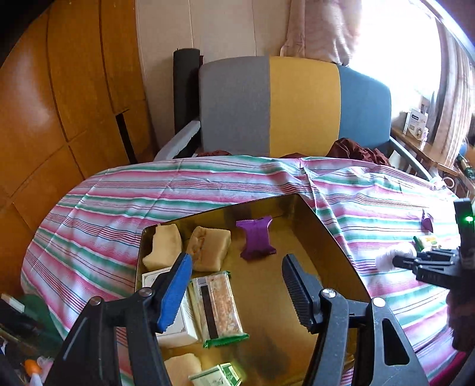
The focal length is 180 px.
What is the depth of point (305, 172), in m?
0.42
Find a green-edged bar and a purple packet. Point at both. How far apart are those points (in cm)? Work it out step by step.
Green-edged bar: at (218, 306), depth ≈ 20.1 cm
Purple packet: at (256, 237), depth ≈ 26.9 cm
Difference across the image ≈ 9.2 cm
Depth difference = 26.9 - 20.1 = 6.8 cm
Total distance = √(difference across the image² + depth difference²) = √(9.2² + 6.8²) = 11.4 cm
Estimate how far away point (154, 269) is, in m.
0.23
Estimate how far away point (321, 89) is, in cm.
71.0
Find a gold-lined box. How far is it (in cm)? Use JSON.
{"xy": [327, 235], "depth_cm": 23.9}
